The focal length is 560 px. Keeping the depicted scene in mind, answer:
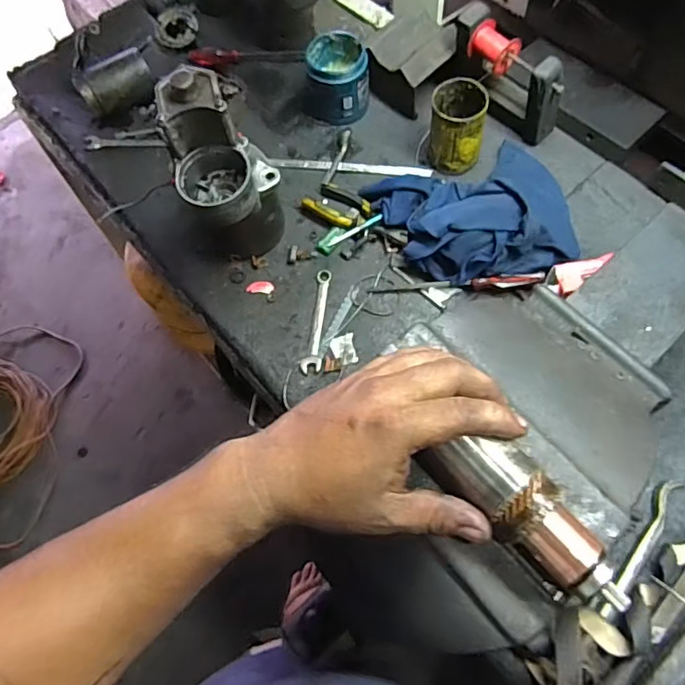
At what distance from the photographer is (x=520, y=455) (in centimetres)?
34.3

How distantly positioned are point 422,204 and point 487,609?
1.687 feet

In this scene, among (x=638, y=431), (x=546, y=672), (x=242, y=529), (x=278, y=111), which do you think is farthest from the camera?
(x=278, y=111)

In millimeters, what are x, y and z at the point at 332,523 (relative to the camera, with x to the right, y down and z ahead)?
(-5, 105, 342)

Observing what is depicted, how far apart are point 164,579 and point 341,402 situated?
0.480 ft

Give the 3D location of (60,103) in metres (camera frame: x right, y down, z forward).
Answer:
(-0.468, -0.400, 0.920)

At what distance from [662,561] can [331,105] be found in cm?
71.9

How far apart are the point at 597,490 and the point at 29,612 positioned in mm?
350

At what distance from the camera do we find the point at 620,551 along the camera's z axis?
0.611m

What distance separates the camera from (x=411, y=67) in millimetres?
792

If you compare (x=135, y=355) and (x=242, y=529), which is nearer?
(x=242, y=529)

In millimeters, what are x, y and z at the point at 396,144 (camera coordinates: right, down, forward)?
(84, -307, 845)

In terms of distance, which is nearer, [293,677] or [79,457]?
[293,677]

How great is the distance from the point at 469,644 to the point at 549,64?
658 millimetres

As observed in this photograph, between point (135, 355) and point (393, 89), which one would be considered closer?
point (393, 89)

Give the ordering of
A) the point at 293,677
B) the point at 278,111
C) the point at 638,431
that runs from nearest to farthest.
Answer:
the point at 638,431 < the point at 293,677 < the point at 278,111

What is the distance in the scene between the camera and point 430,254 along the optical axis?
71.0 cm

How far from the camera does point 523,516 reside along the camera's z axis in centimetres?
33.1

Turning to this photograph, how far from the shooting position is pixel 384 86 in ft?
2.722

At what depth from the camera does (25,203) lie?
1.909 m

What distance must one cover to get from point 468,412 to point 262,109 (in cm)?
73.4

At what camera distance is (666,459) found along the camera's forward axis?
648 millimetres

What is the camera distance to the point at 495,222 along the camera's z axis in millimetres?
674
